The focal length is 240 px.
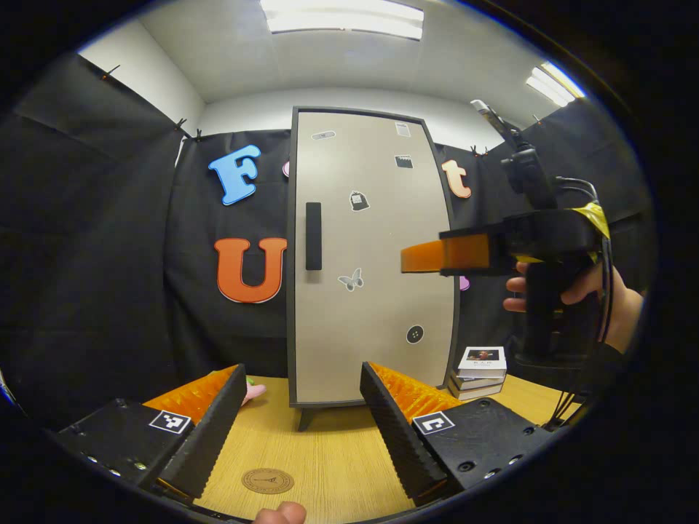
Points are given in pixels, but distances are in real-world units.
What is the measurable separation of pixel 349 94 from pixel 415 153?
5.034 feet

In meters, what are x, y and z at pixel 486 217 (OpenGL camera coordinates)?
(0.773, 0.276, -1.122)

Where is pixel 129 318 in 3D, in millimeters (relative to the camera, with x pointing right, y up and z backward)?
(-776, -239, -535)

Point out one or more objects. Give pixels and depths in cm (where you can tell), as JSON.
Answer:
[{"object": "cabinet", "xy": [368, 254], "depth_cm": 45.7}, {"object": "dark handle", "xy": [313, 236], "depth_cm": 43.0}, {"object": "round coaster", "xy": [267, 479]}]

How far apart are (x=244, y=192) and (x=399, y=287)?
0.823 metres

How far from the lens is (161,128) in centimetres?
62.5

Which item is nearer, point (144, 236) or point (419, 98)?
point (144, 236)

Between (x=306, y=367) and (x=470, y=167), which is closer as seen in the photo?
(x=306, y=367)

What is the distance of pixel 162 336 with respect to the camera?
25.99 inches

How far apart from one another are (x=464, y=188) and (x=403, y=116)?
2.489ft

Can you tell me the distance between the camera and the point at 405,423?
2.94 inches

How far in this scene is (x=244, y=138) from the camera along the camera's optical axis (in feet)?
3.129

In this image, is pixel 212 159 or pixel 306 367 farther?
pixel 212 159

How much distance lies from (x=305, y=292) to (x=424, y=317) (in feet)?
0.831

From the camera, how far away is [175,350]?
0.722 meters

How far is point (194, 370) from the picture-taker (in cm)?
74.7

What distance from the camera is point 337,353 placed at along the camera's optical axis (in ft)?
1.402

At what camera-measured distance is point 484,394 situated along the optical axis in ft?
1.659
